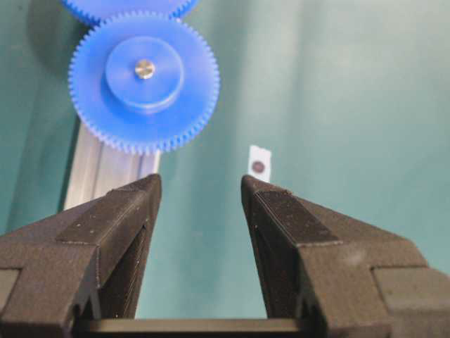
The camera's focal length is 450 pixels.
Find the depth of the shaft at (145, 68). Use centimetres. 27 centimetres.
